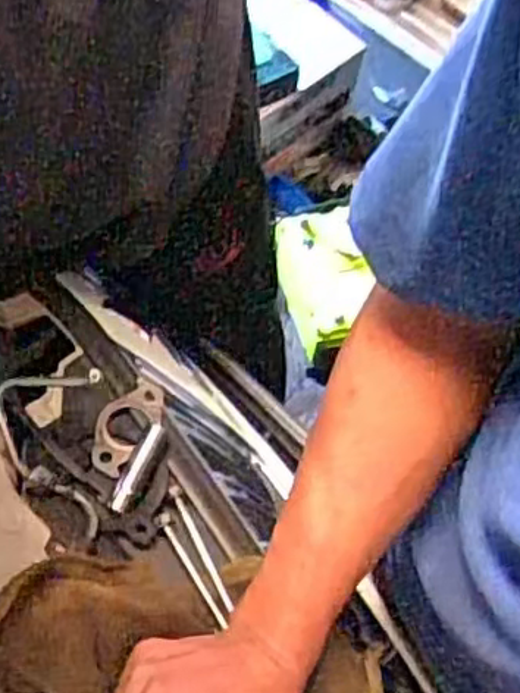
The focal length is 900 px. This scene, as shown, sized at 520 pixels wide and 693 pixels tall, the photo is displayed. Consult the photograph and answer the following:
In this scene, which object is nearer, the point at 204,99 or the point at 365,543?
the point at 365,543

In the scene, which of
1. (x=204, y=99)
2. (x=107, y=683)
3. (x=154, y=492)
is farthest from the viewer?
(x=204, y=99)

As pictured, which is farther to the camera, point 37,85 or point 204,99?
point 204,99

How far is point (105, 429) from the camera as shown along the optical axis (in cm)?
60.0

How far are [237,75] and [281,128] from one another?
51.06 inches

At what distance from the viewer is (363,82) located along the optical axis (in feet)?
6.623

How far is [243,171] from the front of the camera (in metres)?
0.725

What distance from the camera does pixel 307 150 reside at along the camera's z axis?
201.1 cm

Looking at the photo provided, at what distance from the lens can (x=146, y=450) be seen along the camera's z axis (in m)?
0.581

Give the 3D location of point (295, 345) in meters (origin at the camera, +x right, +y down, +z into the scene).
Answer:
(0.062, 0.003, 1.707)

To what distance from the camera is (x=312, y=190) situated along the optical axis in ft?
6.558

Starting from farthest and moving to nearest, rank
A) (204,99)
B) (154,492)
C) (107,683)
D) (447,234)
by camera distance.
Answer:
(204,99), (154,492), (107,683), (447,234)

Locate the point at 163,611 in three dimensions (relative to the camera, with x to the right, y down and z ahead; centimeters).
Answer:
(-5.6, 15.4, 50.7)

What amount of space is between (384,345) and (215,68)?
275 mm

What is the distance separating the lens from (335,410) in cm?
49.7

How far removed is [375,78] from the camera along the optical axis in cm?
203.7

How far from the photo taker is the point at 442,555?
501 mm

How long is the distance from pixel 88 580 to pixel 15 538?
2.55 inches

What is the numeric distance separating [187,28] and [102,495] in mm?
309

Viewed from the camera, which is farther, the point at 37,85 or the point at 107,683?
the point at 37,85

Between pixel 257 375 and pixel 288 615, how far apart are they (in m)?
0.415

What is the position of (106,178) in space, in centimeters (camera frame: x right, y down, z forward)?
(-11.4, -12.2, 67.3)

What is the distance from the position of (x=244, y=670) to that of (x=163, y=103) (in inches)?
15.52
